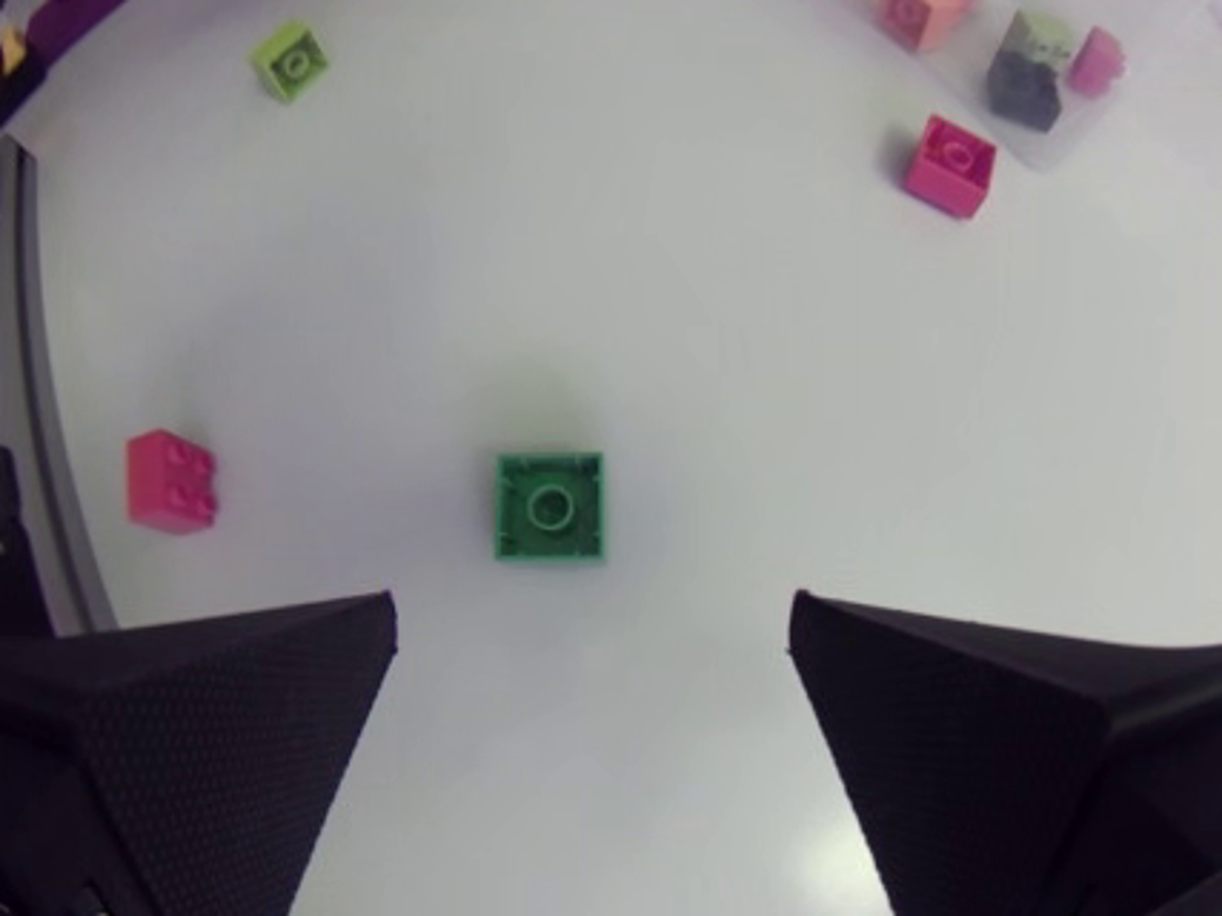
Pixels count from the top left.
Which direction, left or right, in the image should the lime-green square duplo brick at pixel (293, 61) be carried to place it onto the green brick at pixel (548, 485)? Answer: Right
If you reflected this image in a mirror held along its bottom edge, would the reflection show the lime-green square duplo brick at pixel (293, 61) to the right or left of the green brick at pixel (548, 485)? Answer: Left
